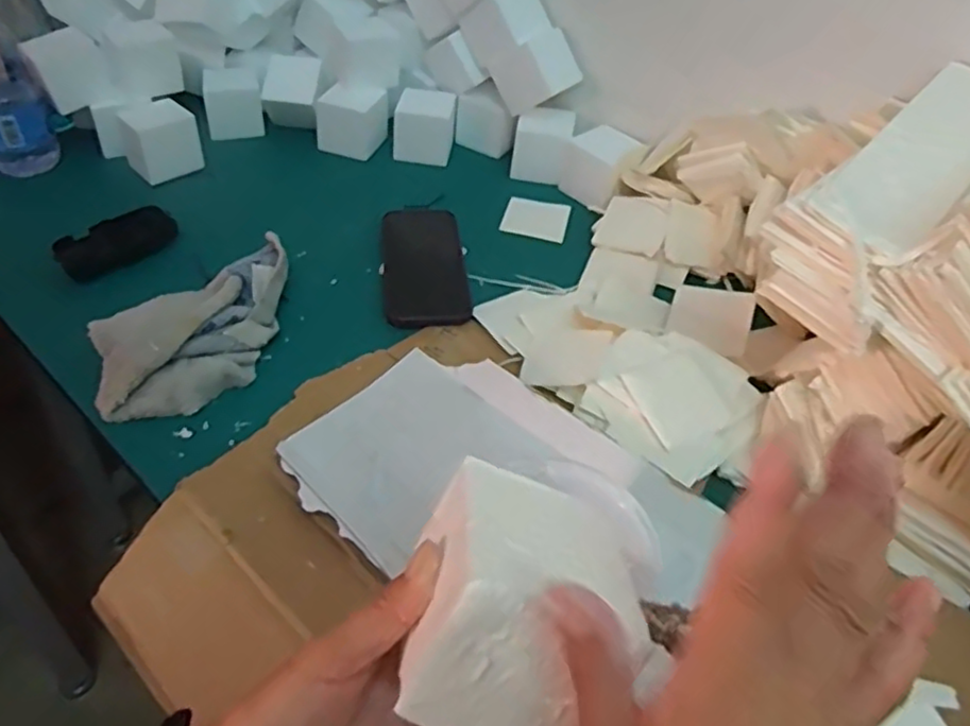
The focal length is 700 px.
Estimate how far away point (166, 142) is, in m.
0.761
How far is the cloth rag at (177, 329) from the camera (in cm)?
58.2
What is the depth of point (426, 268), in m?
0.675
